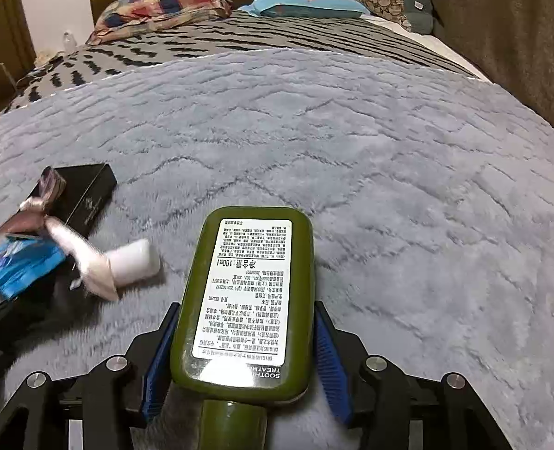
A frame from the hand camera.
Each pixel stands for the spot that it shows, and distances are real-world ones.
the spot at (426, 126) to the spot at (241, 348) dist = 11.4 inches.
range to the spot at (341, 277) = 5.3 inches.
closest between the spot at (426, 126) and the spot at (241, 348) = The spot at (241, 348).
estimated depth of the spot at (321, 437) = 3.3 inches.
nearer the camera, the spot at (349, 144) or the spot at (237, 236) = The spot at (237, 236).
straight-line distance the spot at (321, 437) to the spot at (341, 277) = 2.9 inches.
camera range to the spot at (74, 322) = 4.6 inches.
